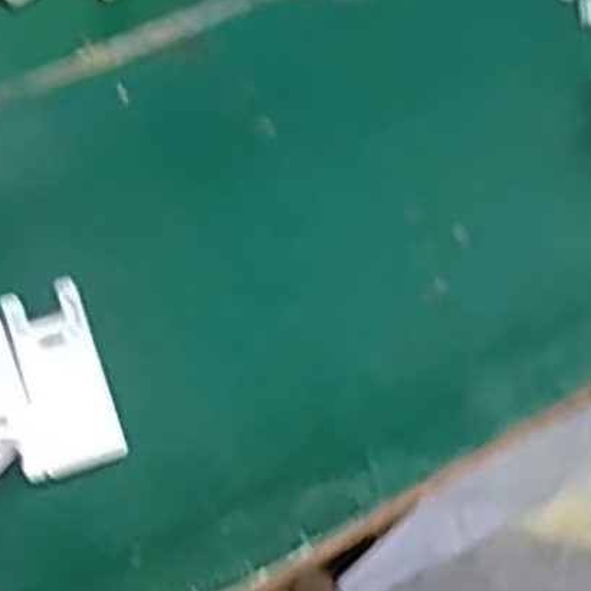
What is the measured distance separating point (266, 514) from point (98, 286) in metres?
0.16

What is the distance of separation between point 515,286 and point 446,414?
88 millimetres

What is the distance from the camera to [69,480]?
53.5cm

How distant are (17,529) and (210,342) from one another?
13.5 cm

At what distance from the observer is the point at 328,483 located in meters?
0.54

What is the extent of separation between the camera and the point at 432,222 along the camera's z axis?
62.6cm

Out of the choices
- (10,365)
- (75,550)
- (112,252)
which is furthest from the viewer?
(112,252)

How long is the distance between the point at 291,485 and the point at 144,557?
0.08 meters

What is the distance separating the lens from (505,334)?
1.924 feet

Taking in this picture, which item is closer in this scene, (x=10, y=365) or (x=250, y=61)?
(x=10, y=365)

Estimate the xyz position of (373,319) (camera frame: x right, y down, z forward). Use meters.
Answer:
(0.040, 0.013, 0.589)

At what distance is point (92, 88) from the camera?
2.269 ft

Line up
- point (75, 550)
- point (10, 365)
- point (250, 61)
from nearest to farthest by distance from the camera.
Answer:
point (75, 550) < point (10, 365) < point (250, 61)

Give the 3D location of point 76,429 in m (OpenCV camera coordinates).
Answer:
(-0.106, 0.065, 0.548)

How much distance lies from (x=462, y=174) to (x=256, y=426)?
19.6 cm

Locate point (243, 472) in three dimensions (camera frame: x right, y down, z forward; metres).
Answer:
(-0.025, 0.084, 0.540)

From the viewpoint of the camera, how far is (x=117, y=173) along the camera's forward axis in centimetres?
66.0

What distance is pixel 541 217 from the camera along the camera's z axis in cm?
63.4

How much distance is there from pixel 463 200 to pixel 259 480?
0.20m

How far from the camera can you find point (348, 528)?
533mm

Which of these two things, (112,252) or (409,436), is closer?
(409,436)

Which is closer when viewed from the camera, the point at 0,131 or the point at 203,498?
the point at 203,498

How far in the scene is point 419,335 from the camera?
584 mm
